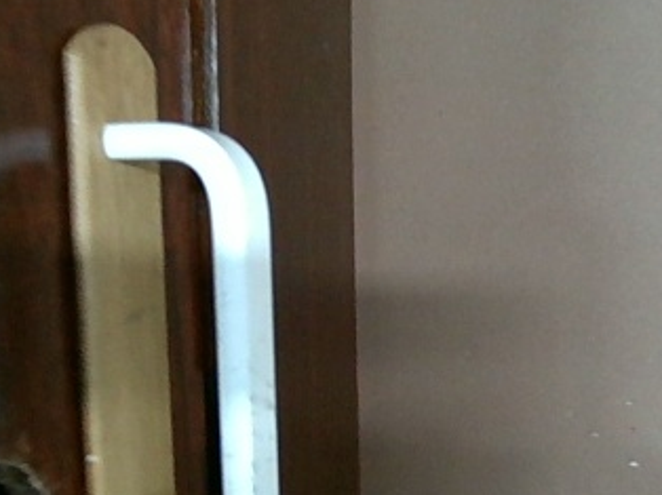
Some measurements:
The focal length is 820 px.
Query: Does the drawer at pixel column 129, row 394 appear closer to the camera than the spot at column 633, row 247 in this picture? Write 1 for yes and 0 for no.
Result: 1
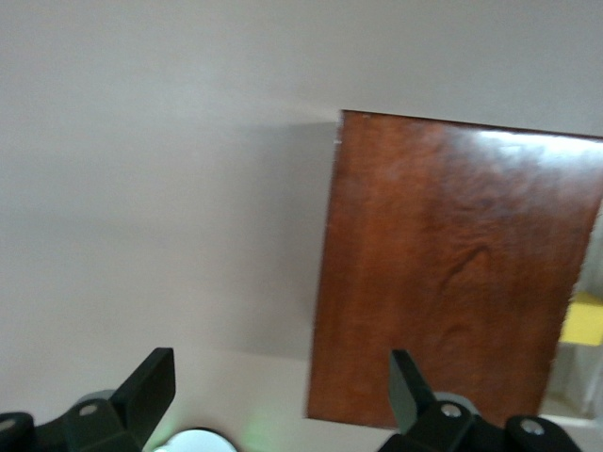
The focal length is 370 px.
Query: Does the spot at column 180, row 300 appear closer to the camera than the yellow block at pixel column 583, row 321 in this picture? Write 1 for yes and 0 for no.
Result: 0
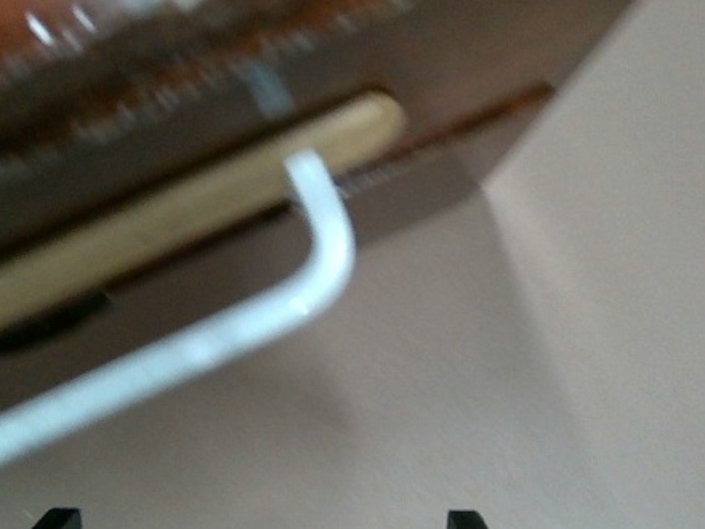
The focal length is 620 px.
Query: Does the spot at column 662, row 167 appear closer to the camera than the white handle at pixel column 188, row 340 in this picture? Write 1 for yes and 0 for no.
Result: 0
